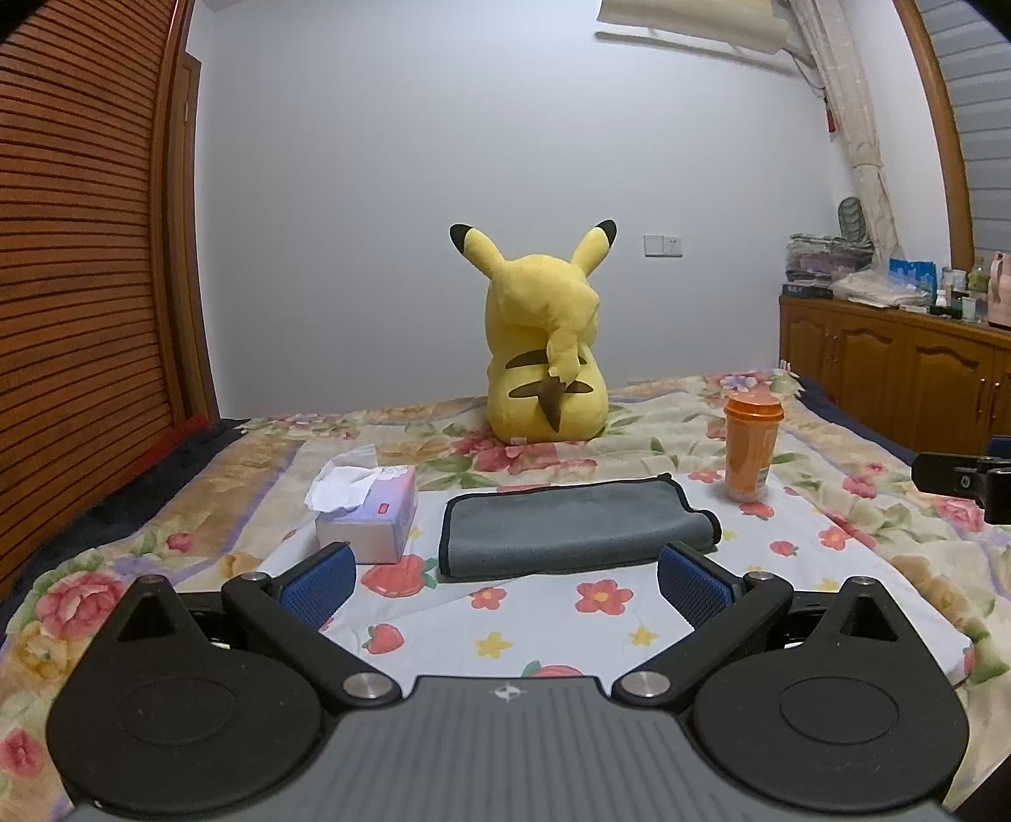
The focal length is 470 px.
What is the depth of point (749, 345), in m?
1.926
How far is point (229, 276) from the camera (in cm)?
166.5
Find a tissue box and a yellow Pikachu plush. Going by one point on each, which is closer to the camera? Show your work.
Tissue box: pixel (377, 529), depth ~ 47.8 cm
Yellow Pikachu plush: pixel (545, 384), depth ~ 82.5 cm
Depths: 47.8 < 82.5
Closer to the camera: tissue box
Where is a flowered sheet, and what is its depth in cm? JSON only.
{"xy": [240, 509], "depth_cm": 62.3}
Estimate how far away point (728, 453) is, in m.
0.585
